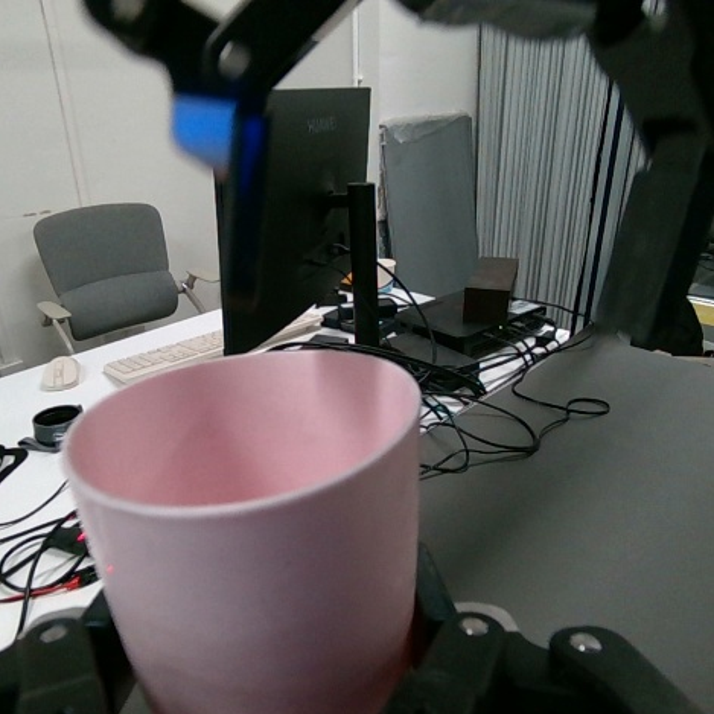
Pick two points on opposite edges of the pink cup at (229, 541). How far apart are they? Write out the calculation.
Actual span ≈ 5.6 cm
Endpoints: (90, 541), (416, 541)
Span in pixels = 416 - 90 = 326 px
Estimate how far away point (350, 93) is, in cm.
96.9
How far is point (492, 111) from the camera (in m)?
2.36
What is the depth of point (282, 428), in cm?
14.7
